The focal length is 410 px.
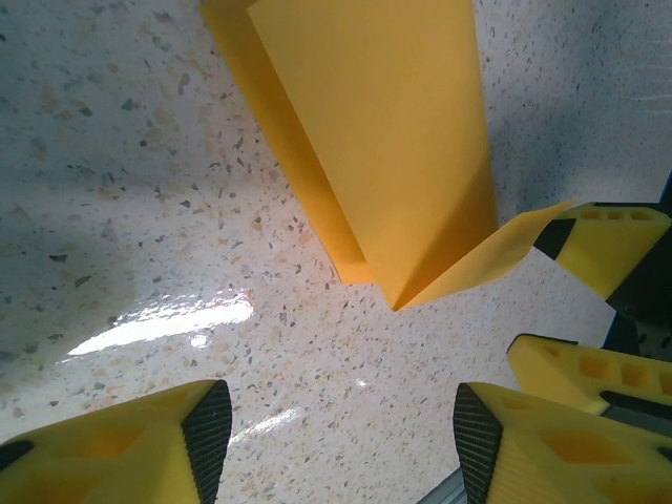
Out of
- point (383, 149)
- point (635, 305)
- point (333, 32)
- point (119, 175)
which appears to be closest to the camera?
point (119, 175)

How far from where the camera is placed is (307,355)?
158 millimetres

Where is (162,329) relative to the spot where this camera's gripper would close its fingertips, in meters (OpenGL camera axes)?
(-0.050, 0.013, -0.020)

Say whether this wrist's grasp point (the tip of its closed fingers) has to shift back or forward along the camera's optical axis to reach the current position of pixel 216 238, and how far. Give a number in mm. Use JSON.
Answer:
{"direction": "forward", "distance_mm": 23}

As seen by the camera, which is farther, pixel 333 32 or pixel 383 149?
pixel 383 149

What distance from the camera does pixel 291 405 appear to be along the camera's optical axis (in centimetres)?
16.2

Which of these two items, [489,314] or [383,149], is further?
[489,314]

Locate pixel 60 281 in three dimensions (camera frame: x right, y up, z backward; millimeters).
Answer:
(-63, -7, -92)

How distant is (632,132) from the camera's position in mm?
354

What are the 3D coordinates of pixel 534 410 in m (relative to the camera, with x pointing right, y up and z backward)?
(0.036, -0.029, -0.073)

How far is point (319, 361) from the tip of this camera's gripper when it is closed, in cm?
7.2

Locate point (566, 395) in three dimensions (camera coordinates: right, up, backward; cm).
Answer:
(8.2, -5.1, -14.4)

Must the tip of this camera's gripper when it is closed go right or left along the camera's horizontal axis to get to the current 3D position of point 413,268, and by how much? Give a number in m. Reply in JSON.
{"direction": "right", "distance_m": 0.033}

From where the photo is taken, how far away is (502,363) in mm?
317

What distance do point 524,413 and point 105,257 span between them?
96mm

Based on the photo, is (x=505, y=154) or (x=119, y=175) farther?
(x=505, y=154)

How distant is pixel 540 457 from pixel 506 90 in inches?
7.03

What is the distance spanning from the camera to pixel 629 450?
61 mm

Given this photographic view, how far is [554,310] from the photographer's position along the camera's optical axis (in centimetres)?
36.5

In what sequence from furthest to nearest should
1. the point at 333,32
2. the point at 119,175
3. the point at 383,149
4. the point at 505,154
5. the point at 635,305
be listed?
the point at 635,305 → the point at 505,154 → the point at 383,149 → the point at 333,32 → the point at 119,175

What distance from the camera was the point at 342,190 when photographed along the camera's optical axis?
0.140m

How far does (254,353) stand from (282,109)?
3.13 inches

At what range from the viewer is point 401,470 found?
25.3 centimetres

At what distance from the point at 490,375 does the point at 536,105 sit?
194 mm

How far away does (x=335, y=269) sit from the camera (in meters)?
0.153

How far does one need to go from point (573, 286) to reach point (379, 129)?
0.326 meters
